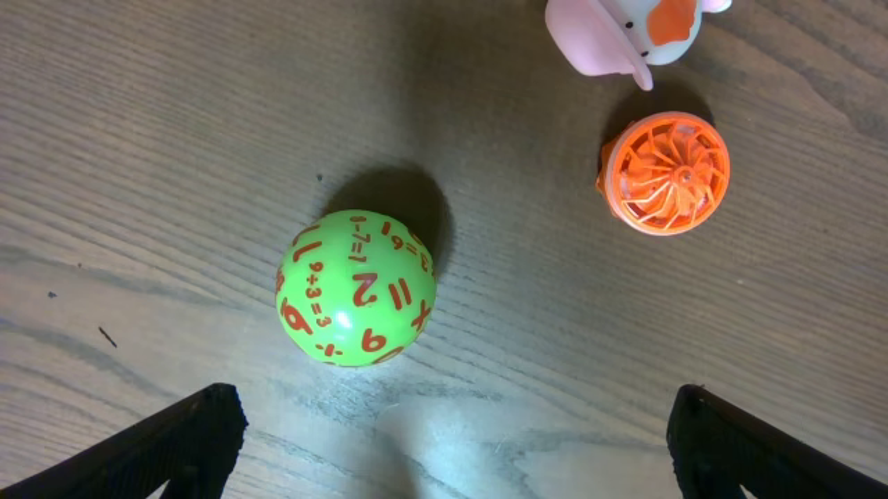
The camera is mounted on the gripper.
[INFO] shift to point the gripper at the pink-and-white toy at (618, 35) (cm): right 6, up 7
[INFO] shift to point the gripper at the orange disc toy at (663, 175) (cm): right 9, up 2
